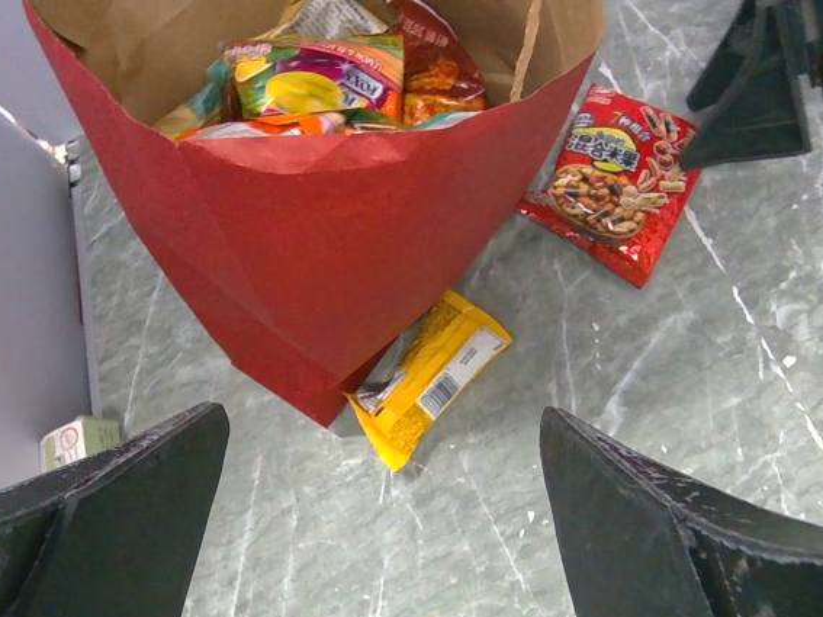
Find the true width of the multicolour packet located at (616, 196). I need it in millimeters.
100
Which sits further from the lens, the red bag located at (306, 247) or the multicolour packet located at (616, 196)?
multicolour packet
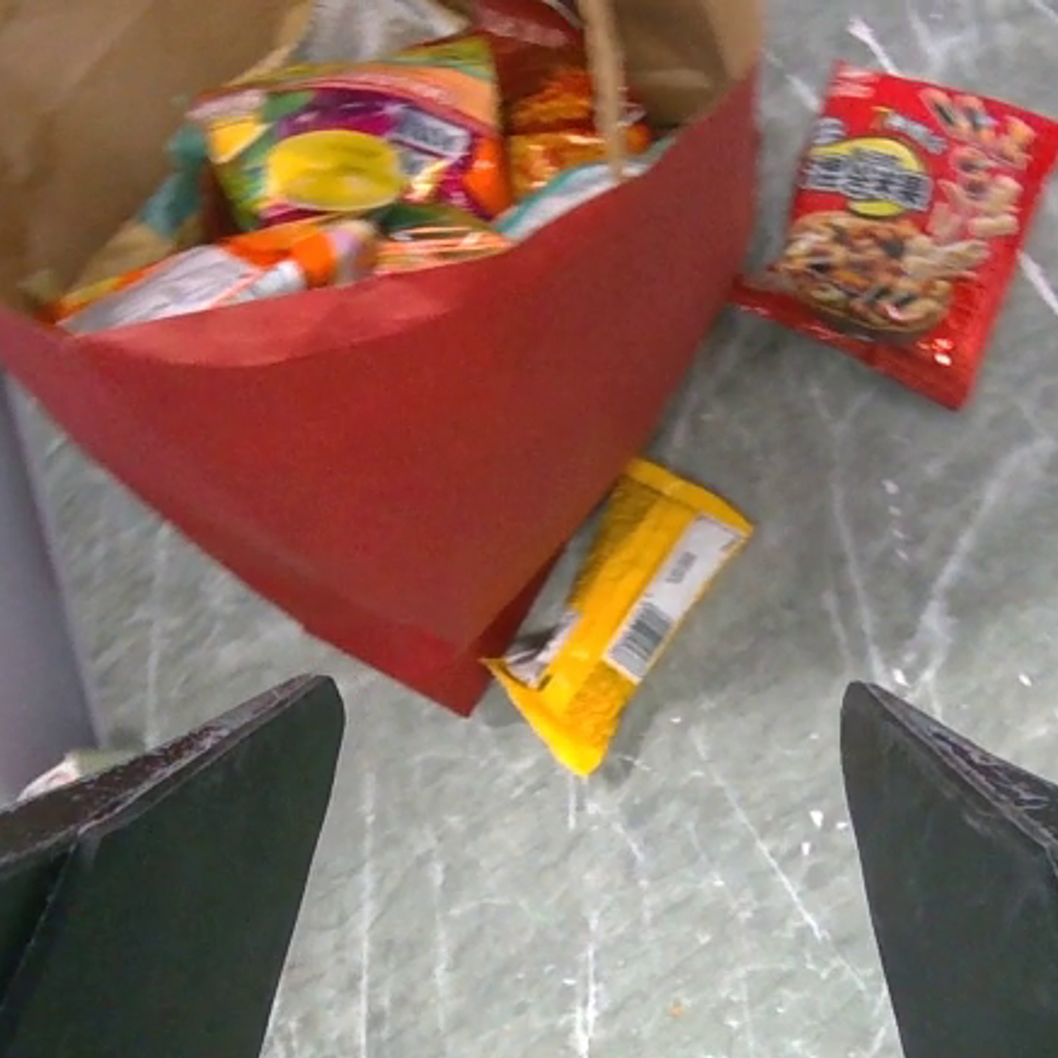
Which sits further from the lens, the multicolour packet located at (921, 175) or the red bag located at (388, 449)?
multicolour packet
